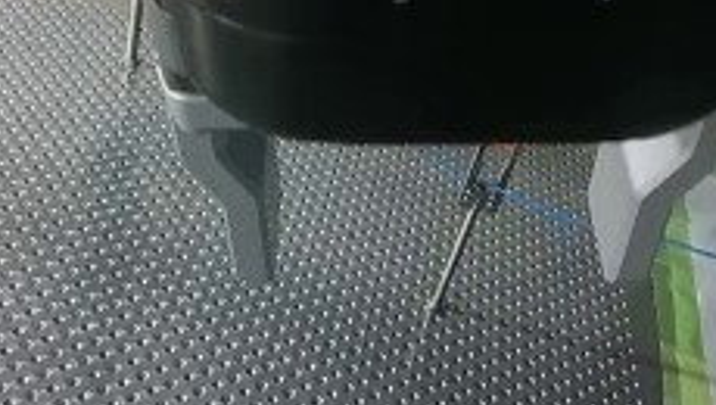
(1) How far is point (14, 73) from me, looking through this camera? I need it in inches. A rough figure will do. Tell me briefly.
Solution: The distance from the camera to point (14, 73) is 35 inches.
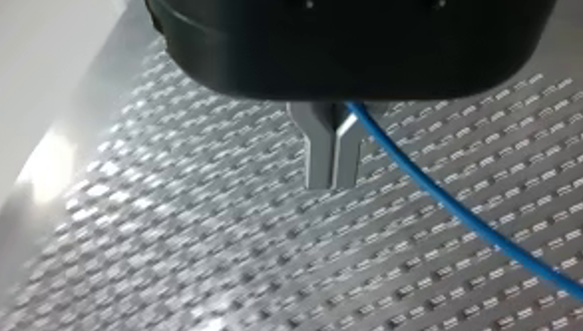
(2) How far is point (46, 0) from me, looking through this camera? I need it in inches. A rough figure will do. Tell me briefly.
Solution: The distance from the camera to point (46, 0) is 23 inches.
